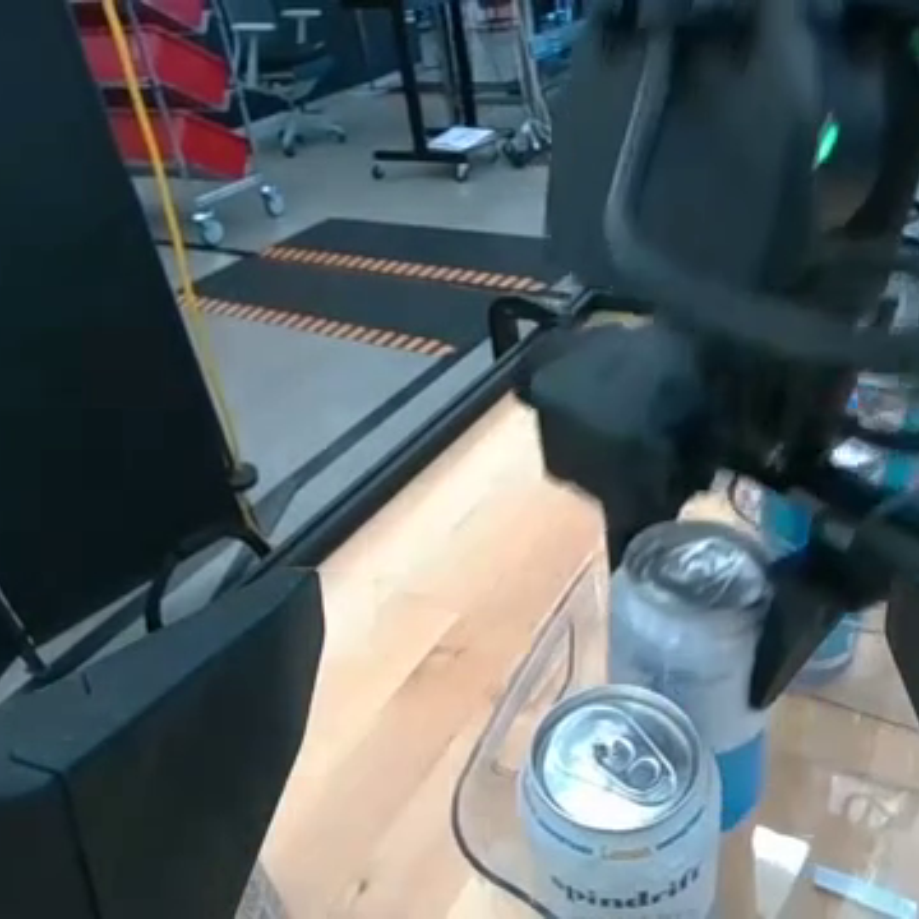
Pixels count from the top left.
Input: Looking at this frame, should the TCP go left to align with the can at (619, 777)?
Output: No
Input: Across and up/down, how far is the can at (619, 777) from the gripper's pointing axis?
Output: Right: 0.6 inches and down: 4.7 inches
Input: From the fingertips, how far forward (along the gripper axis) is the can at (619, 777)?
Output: About 4.2 inches
